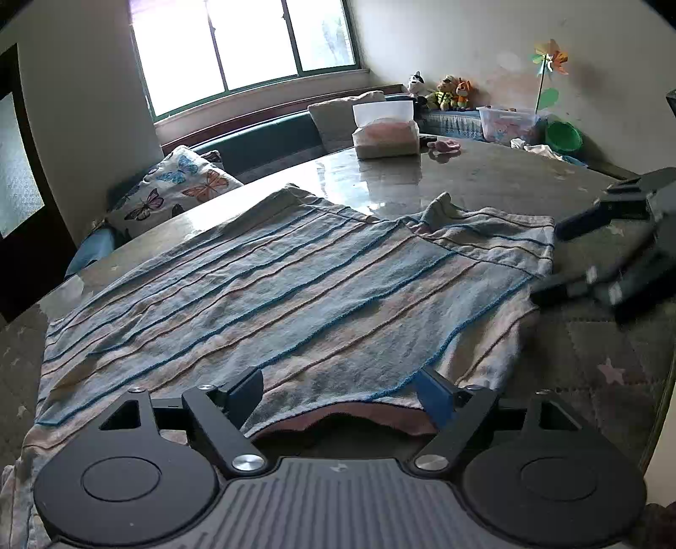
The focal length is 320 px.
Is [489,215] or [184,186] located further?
[184,186]

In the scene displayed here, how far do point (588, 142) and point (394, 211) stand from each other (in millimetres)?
1725

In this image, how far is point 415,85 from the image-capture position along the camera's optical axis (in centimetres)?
200.2

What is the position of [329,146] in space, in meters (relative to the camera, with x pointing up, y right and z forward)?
(0.940, -0.075, 1.819)

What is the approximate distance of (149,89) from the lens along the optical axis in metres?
1.72

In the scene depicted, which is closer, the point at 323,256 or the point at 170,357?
the point at 170,357

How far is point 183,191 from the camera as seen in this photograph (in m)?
1.31

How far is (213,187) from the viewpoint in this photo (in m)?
1.38

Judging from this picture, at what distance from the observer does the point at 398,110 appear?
520 mm

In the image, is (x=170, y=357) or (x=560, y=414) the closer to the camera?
(x=560, y=414)

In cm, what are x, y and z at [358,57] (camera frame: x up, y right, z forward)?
(230.8, 16.7, 239.3)

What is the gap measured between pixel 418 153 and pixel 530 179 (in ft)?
0.75

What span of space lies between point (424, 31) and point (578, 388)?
263.9 centimetres

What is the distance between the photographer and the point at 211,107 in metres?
1.97

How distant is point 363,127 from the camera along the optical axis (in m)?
0.54

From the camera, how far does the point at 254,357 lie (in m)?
0.20

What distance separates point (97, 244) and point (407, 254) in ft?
4.49

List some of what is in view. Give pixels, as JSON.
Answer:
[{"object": "hair tie", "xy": [444, 146]}]
